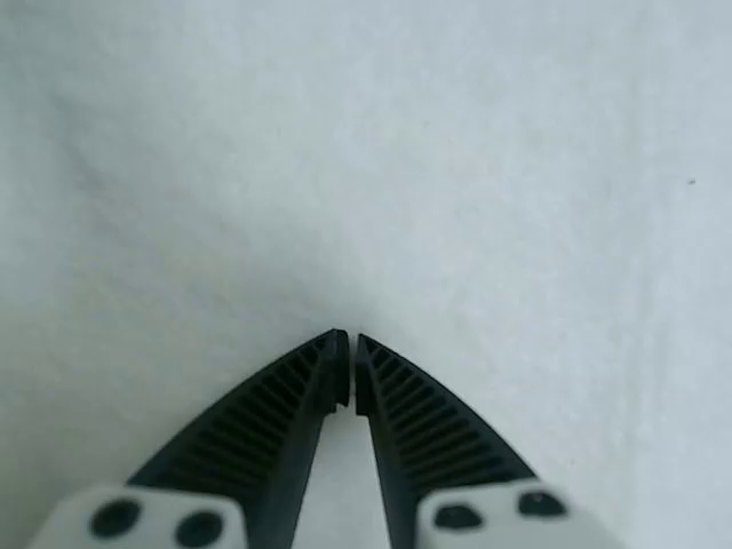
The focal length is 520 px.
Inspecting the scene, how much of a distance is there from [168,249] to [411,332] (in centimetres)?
6.1

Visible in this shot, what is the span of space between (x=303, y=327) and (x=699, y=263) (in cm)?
9.7

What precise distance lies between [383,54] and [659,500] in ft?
0.431

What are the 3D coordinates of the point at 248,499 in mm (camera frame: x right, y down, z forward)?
(-16, 34, 77)

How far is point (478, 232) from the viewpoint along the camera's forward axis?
0.125m

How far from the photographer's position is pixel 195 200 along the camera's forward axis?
4.76 inches

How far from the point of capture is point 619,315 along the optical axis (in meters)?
0.126

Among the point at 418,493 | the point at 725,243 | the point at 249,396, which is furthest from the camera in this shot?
the point at 725,243

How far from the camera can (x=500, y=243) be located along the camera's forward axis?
12.5cm

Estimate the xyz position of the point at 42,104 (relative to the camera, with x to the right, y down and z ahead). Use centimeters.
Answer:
(-7.2, -3.7, 11.8)

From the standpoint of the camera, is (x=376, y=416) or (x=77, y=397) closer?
(x=376, y=416)

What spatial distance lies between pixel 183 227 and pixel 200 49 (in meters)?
0.040

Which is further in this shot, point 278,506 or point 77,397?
point 77,397

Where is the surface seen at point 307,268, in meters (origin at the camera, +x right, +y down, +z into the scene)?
(-0.012, 0.000, 0.124)

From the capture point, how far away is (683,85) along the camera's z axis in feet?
0.388

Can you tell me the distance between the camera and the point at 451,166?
0.120 m

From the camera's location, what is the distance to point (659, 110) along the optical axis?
0.391ft

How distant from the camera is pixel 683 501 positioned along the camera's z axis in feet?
0.446

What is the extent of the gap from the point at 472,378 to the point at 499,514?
5.8 centimetres

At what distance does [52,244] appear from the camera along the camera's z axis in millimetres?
122

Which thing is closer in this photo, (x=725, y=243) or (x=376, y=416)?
(x=376, y=416)

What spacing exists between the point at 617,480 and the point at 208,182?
0.125 meters

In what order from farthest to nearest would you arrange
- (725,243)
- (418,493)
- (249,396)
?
(725,243) → (249,396) → (418,493)
